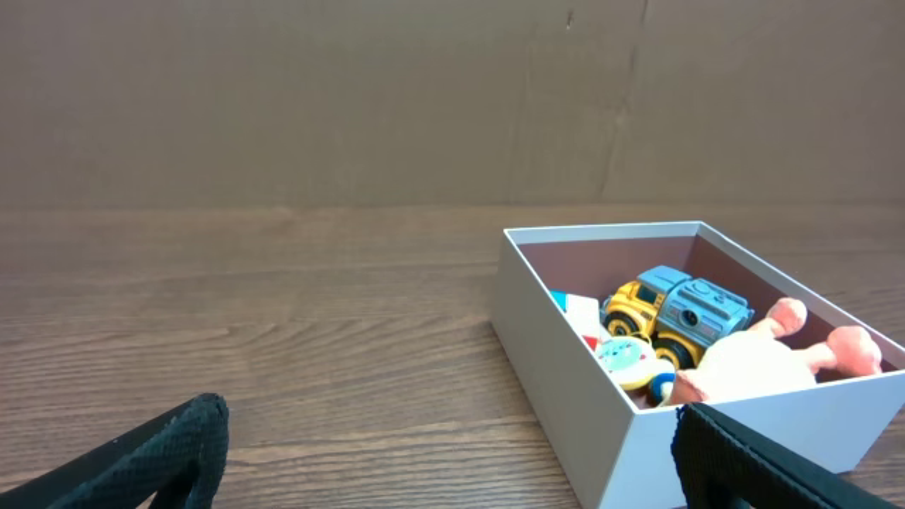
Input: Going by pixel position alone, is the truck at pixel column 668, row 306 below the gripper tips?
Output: No.
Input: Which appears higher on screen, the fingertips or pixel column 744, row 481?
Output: In the 2D image, the fingertips appear higher than pixel column 744, row 481.
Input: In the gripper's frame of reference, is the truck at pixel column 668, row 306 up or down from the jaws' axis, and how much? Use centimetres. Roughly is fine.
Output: In the gripper's frame, the vertical correction needed to align with the truck at pixel column 668, row 306 is 11 centimetres down.
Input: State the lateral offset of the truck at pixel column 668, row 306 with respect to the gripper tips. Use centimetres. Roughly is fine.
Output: Roughly 16 centimetres right for the truck at pixel column 668, row 306.
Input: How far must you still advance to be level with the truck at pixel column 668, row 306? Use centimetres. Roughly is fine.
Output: Roughly 22 centimetres ahead of the tips.
